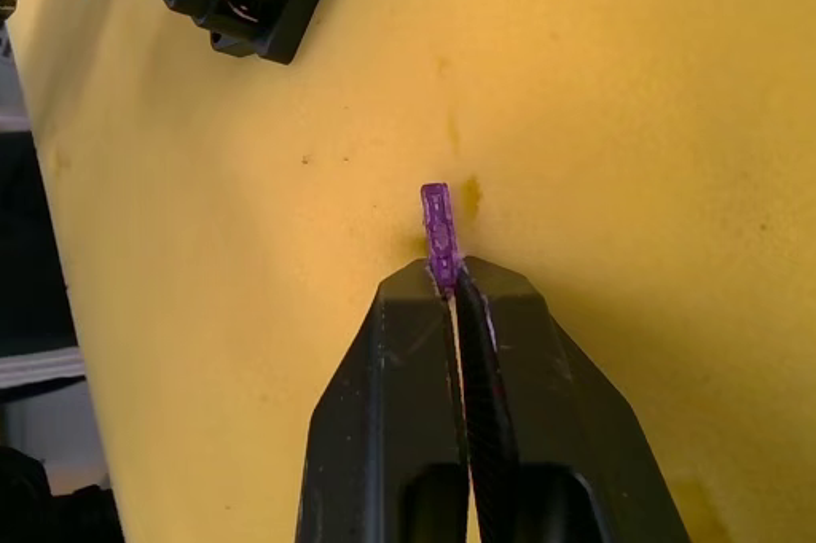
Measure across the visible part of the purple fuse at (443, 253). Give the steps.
True size ≈ 1.8 cm
Edge pixels: (435, 184), (449, 296)
Apparent size = √((449 − 435)² + (296 − 184)²) = 113 px
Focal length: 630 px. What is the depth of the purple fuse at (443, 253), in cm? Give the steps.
Distance = focal length × true size / apparent size = 630 × 1.8 / 113 = 10.0 cm
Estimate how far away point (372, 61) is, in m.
0.123
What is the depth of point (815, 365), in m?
0.065
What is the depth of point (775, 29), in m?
0.070
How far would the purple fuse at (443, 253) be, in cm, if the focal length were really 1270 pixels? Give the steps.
Distance = focal length × true size / apparent size = 1270 × 1.8 / 113 = 20.2 cm
